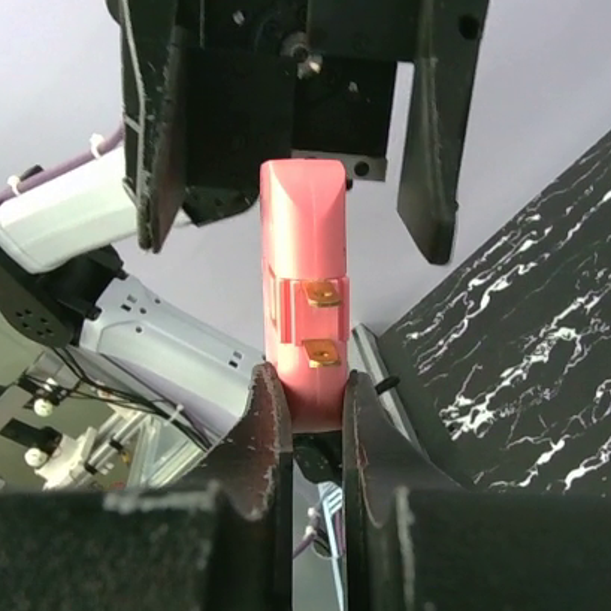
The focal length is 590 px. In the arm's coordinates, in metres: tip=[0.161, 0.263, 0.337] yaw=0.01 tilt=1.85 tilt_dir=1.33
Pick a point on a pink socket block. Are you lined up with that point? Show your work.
Pink socket block: at (301, 227)
Going straight down, the gripper lands: below the image
Error right in the image ≈ 0.027 m
Error up in the image ≈ -0.006 m, ignoring height (the point only appears above the landing spot because of the viewpoint)
Image right, in the arm's axes = (cos(yaw), sin(yaw)) = (cos(0.01), sin(0.01)) = (1.000, 0.010)
Image up, in the arm's axes = (-sin(yaw), cos(yaw)) = (-0.010, 1.000)
Move = error right * image right + error up * image up = 0.027 * (1.000, 0.010) + (-0.006) * (-0.010, 1.000) = (0.027, -0.006) m
Target = tip + move = (0.161, 0.263) + (0.027, -0.006) = (0.188, 0.257) m
Distance to move = sqrt(0.027^2 + (-0.006)^2) = 0.028 m
Lined up (within 0.02 m)? 0.028 >= 0.02, so no
